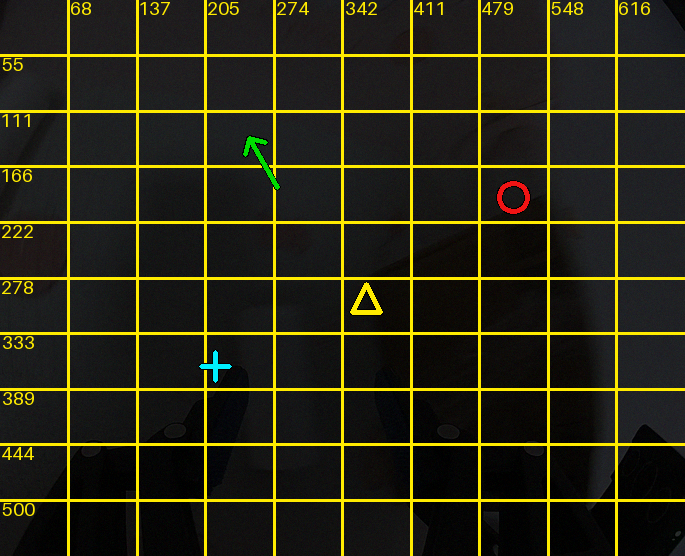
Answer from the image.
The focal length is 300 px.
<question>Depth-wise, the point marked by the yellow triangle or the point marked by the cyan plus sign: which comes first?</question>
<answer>point marked by the cyan plus sign</answer>
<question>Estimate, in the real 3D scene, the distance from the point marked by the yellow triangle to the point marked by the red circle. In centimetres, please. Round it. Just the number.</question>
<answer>36</answer>
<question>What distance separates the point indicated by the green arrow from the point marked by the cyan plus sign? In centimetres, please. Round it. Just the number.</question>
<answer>22</answer>
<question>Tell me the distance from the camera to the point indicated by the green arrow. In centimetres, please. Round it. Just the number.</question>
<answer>27</answer>
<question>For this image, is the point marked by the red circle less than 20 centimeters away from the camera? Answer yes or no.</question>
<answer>no</answer>
